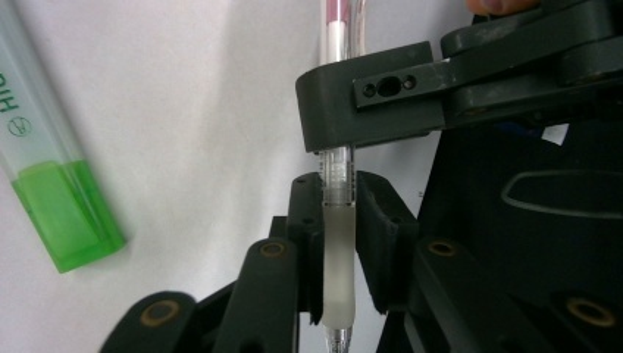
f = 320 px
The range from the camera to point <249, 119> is 14.9 centimetres.
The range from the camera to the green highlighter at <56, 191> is 12.0 centimetres.
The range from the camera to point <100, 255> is 12.8 centimetres.
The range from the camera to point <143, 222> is 14.1 centimetres.
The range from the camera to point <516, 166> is 18.8 centimetres.
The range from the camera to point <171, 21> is 13.8 centimetres.
